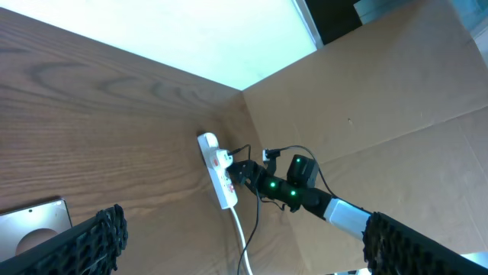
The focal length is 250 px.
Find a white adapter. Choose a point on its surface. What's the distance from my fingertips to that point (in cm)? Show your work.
Where the fingertips would meet: pixel (243, 225), depth ≈ 9.5 cm
White adapter: pixel (219, 160), depth ≈ 63.1 cm
Forward = object depth - fingertip depth = 63.1 - 9.5 = 53.6 cm
Right of the fingertips ≈ -6.7 cm
Down from the fingertips ≈ 2.5 cm
Straight-line distance = √(forward² + right² + down²) = √(53.6² + (-6.7)² + 2.5²) = 54.1 cm
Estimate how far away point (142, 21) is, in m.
0.485
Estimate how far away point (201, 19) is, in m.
0.541
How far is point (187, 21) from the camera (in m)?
0.534
